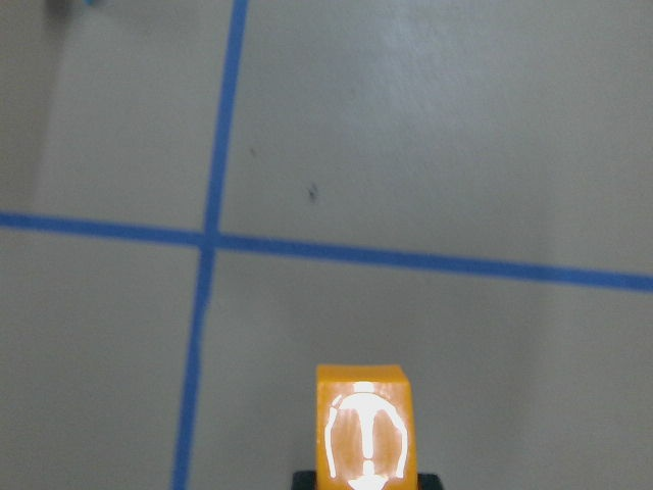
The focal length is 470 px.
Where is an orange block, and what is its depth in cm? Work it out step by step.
Location: (365, 428)
Edge pixels: (316, 427), (413, 427)
Size in pixels = 413 - 316 = 97 px
Physical size ≈ 3.0 cm
Distance from the camera = focal length * physical size / size in pixels = 470 * 3.0 / 97 = 14.5 cm
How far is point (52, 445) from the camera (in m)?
0.281
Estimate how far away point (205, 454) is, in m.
0.277
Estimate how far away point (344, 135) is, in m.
0.300
